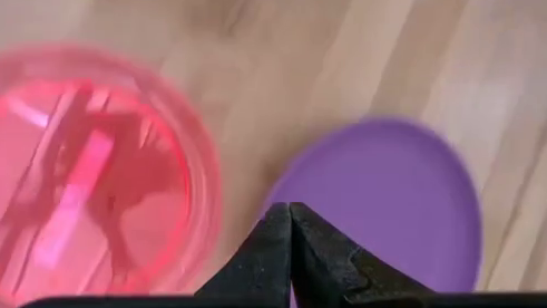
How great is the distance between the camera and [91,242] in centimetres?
19.2

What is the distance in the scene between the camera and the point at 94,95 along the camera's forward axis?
0.613 feet

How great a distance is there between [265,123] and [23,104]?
132 mm

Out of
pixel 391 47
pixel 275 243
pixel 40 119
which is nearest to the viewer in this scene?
pixel 275 243

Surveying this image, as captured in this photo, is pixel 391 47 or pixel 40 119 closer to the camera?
pixel 40 119

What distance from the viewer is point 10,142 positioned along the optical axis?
0.17 metres

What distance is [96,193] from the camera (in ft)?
0.63

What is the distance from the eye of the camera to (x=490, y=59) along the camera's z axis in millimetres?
310

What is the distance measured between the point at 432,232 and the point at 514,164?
0.12m

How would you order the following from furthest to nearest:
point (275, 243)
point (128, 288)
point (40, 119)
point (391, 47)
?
point (391, 47)
point (128, 288)
point (40, 119)
point (275, 243)

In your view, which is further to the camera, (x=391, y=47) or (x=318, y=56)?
(x=391, y=47)

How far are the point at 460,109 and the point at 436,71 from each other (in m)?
0.04

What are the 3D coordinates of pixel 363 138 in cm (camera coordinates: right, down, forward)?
(6.0, -1.0, 24.3)

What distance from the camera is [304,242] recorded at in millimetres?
80

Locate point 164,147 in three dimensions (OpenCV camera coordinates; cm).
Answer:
(-6.3, -0.3, 20.4)

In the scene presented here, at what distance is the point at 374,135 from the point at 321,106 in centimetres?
4.1

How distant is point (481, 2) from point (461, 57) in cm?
5.0

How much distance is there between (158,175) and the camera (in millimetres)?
204

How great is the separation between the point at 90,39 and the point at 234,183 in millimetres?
114

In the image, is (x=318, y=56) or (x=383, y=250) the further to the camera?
(x=383, y=250)

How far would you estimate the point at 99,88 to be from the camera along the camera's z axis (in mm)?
188

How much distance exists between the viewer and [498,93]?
31.7 centimetres

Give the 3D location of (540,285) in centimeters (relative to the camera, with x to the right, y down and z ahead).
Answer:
(26.2, 12.9, 36.1)
